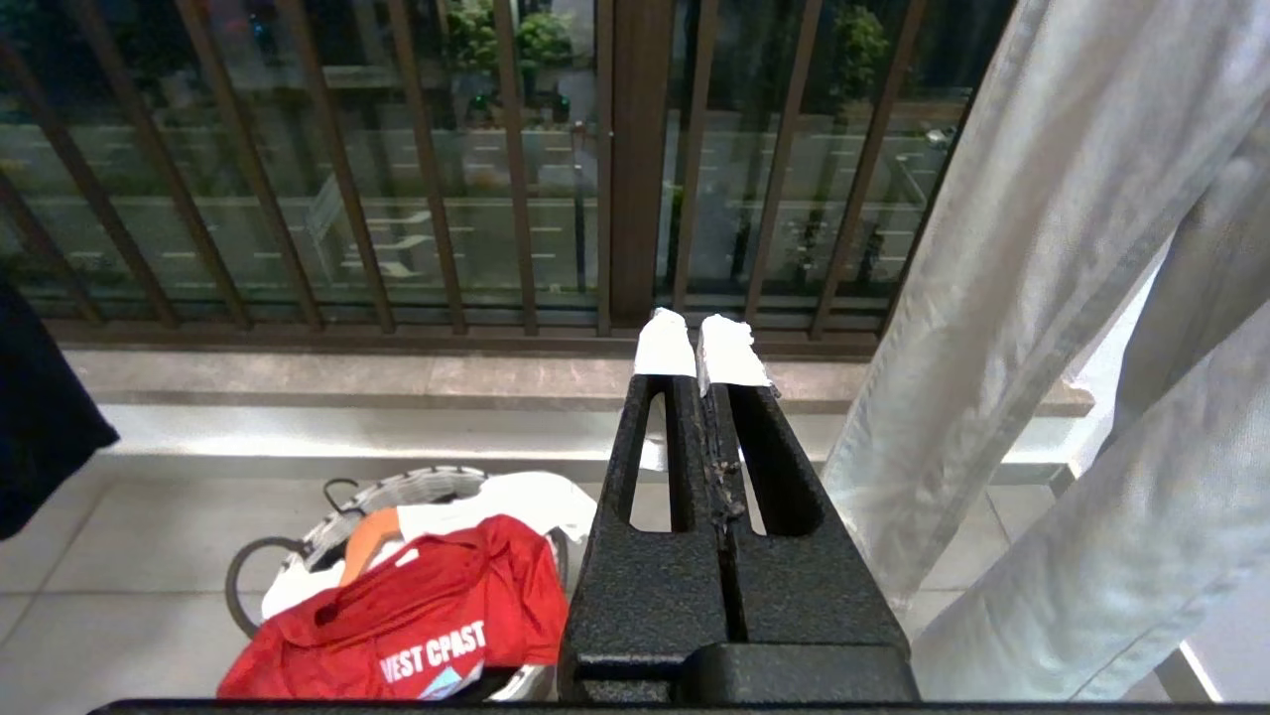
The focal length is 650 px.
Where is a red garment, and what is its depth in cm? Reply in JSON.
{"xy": [394, 637], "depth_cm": 73.0}
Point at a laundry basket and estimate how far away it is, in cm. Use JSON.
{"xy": [434, 485], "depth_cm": 93.1}
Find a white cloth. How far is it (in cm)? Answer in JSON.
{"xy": [536, 498], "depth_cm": 87.3}
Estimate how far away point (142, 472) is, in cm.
126.1
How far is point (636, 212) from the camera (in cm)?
100.0
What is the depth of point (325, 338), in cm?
113.4
